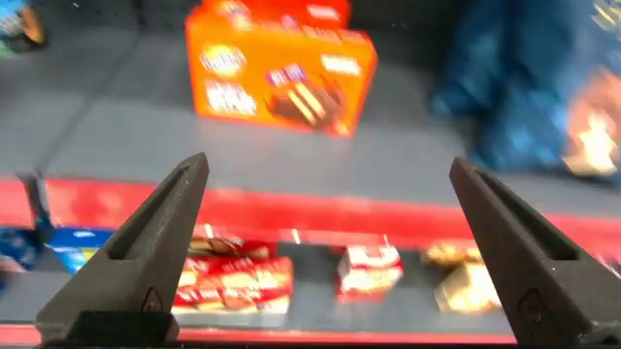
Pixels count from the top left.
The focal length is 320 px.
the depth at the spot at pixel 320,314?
59.6 cm
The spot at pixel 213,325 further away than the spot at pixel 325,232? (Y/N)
Y
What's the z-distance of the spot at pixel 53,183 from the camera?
26.1 cm
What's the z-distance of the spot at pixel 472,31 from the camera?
41.3 cm
